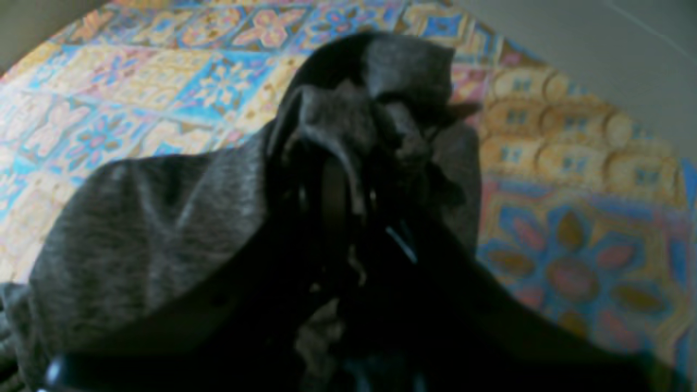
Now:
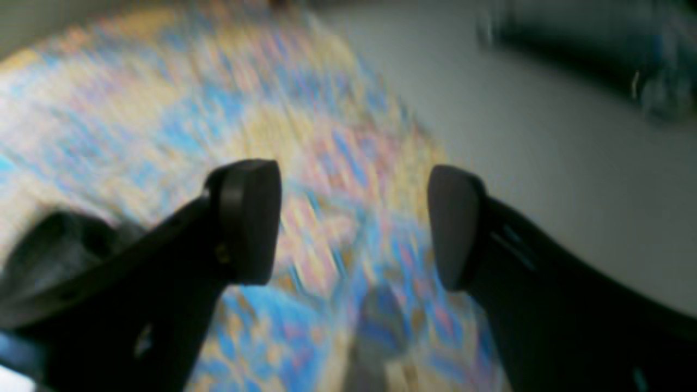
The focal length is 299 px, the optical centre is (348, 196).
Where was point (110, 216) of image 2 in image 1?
hidden
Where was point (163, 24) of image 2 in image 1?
out of view
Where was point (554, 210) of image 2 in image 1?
out of view
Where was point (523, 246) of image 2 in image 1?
on the gripper
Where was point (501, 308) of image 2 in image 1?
on the gripper
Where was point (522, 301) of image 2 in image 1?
on the gripper
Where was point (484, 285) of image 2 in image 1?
on the gripper
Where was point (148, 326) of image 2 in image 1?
on the gripper
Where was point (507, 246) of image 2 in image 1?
on the gripper
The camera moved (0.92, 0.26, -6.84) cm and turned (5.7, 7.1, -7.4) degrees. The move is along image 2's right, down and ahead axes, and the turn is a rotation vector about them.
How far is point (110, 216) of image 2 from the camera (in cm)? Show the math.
Same point in image 1: hidden, so can't triangulate
Depth by eye ≈ 25.2 cm
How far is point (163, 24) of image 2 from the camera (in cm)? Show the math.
Same point in image 1: out of view, so can't triangulate
Depth by eye ≈ 50.1 cm
